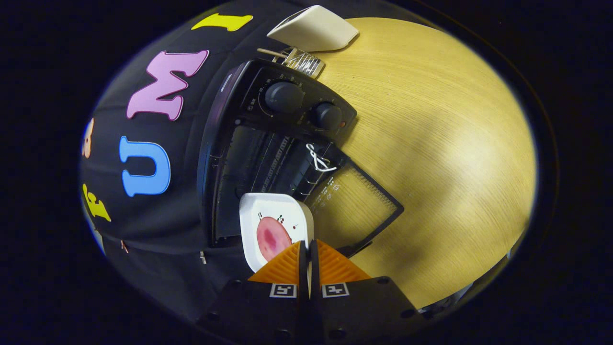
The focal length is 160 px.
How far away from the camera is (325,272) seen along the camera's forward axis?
3.39 inches

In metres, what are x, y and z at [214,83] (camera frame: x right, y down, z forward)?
(-0.378, -0.429, 0.413)

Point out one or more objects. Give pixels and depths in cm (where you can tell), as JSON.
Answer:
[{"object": "food", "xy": [273, 238]}, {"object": "door", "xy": [356, 201], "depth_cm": 24.0}, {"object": "white cord", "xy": [318, 161]}, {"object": "table", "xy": [430, 144], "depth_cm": 15.8}, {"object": "oven", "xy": [268, 144]}, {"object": "wire rack", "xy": [301, 61]}]

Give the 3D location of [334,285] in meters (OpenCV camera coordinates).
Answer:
(0.013, 0.066, 0.065)

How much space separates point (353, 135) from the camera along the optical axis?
0.251 metres

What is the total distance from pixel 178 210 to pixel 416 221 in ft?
3.308

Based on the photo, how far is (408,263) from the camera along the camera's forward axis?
0.165m

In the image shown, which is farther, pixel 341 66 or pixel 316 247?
pixel 341 66

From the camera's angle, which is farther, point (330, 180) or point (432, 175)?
point (330, 180)

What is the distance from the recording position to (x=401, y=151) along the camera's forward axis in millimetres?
191

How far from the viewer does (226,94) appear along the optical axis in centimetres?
11.2

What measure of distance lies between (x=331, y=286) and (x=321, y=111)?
7.21 inches

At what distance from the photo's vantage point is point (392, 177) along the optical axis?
0.661 ft

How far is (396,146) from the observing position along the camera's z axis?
0.196 meters

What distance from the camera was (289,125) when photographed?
0.545ft

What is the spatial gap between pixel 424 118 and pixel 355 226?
0.219 meters

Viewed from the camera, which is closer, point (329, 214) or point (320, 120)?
point (320, 120)

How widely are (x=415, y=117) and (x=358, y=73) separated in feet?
0.535
